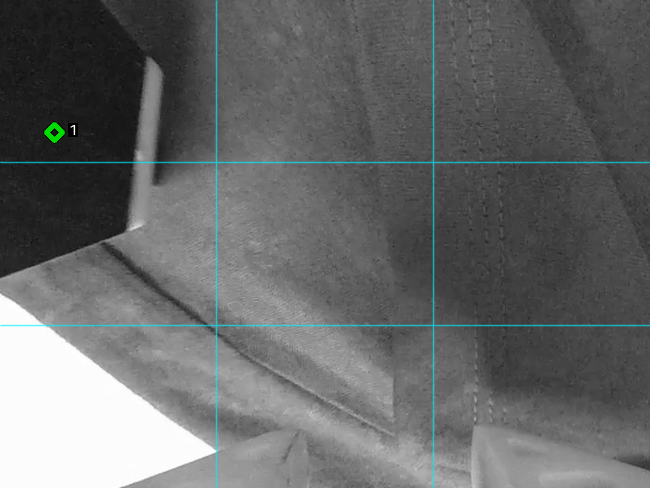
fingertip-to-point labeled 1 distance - 3.2 in
